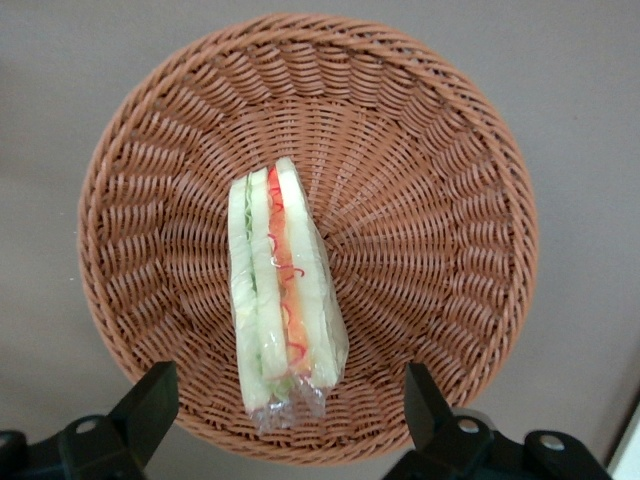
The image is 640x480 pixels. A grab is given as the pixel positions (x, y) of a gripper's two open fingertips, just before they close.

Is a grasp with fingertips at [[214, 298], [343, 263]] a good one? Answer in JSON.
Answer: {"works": true}

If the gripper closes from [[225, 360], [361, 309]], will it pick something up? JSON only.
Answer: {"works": true}

